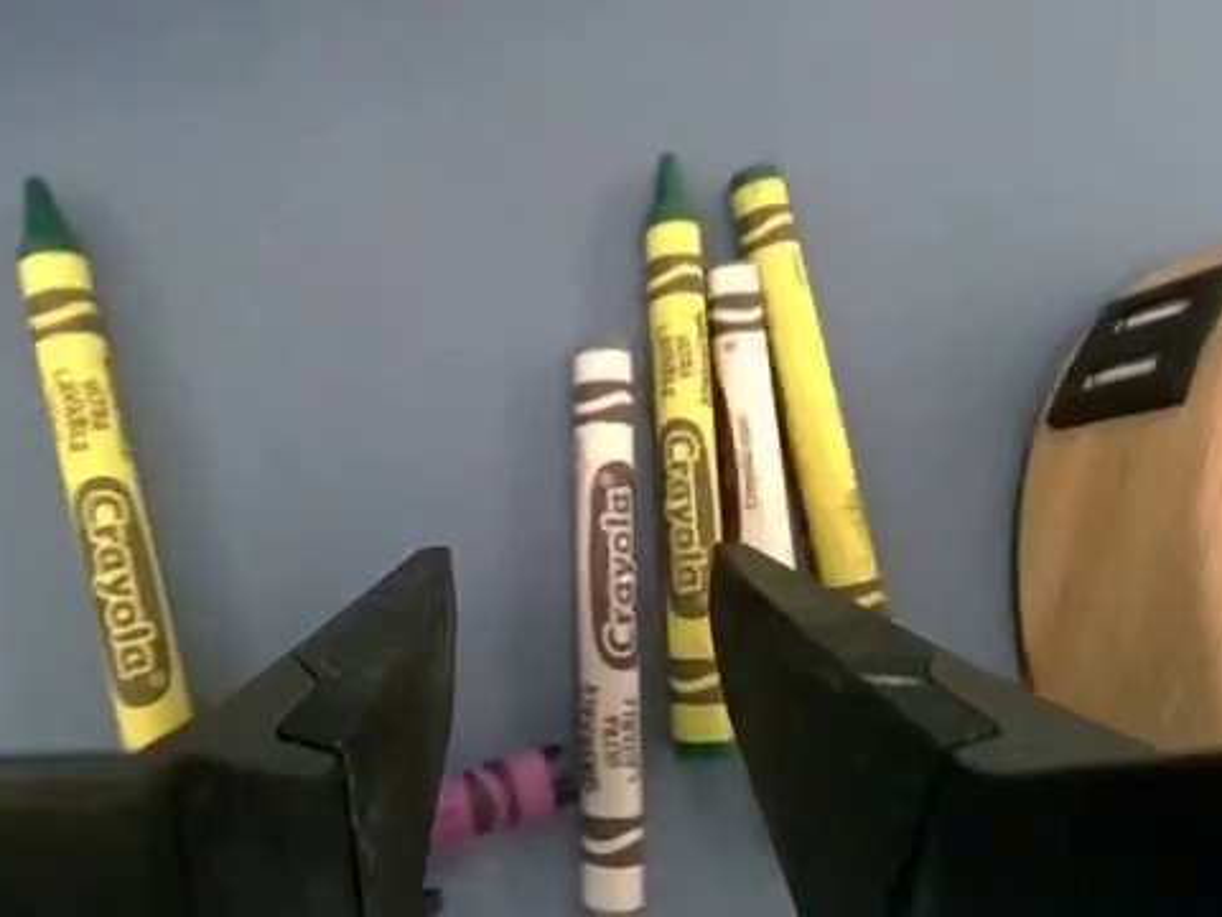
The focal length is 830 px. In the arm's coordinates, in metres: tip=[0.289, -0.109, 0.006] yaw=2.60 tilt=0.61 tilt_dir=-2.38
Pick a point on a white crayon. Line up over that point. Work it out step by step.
White crayon: pixel (604, 587)
Going straight down, the gripper lands at: (566, 603)
Gap right in the picture: about 0.006 m
Gap up in the picture: about 0.002 m
Picture right, in the arm's axes = (cos(yaw), sin(yaw)) = (cos(2.60), sin(2.60)) = (-0.857, 0.516)
Picture up, in the arm's axes = (-sin(yaw), cos(yaw)) = (-0.516, -0.857)
Move = gap right * picture right + gap up * picture up = 0.006 * (-0.857, 0.516) + 0.002 * (-0.516, -0.857) = (-0.006, 0.001) m
Goal = tip + move = (0.289, -0.109) + (-0.006, 0.001) = (0.283, -0.108) m
Distance to move = sqrt((-0.006)^2 + 0.001^2) = 0.006 m
Lined up before moving (within 0.02 m)? 0.006 < 0.02, so yes
